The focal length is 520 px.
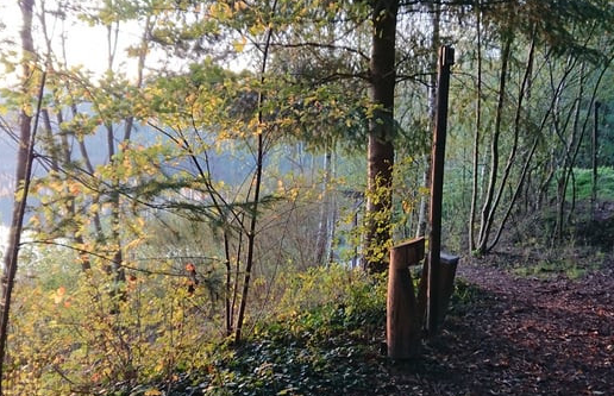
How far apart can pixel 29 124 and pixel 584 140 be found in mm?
15506

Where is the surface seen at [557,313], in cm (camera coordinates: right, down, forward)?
(290, 133, 582)

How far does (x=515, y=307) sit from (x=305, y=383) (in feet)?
10.6

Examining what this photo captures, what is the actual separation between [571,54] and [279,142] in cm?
431

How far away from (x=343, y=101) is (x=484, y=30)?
3092 mm

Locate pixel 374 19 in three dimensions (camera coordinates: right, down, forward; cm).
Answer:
(86, -226, 670)

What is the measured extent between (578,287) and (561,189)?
3587 millimetres

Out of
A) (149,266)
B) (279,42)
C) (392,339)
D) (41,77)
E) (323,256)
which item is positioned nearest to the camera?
(41,77)

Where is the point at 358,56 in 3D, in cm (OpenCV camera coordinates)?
(72, -194, 725)

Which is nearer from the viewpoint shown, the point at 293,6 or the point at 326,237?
the point at 293,6

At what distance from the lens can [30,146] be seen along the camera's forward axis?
356cm

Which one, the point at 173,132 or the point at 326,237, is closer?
the point at 173,132

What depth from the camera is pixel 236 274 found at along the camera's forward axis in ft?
15.2

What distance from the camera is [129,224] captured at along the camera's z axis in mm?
4062

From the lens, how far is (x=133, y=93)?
419 cm

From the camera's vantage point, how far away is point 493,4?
6.73 meters

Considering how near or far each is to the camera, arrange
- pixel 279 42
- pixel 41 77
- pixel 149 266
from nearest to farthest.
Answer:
pixel 41 77
pixel 149 266
pixel 279 42

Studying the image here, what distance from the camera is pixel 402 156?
6.97 meters

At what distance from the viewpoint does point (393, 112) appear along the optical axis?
23.6 ft

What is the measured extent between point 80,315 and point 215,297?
6.30 ft

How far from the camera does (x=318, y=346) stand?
15.3 ft

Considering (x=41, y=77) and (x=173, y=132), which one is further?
(x=173, y=132)

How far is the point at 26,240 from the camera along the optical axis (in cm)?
365
